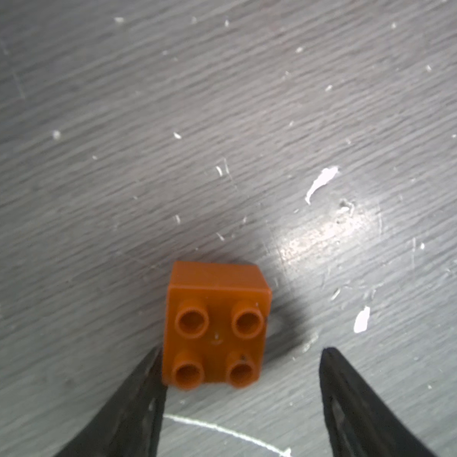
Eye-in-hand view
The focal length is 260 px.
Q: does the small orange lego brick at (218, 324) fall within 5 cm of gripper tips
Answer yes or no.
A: yes
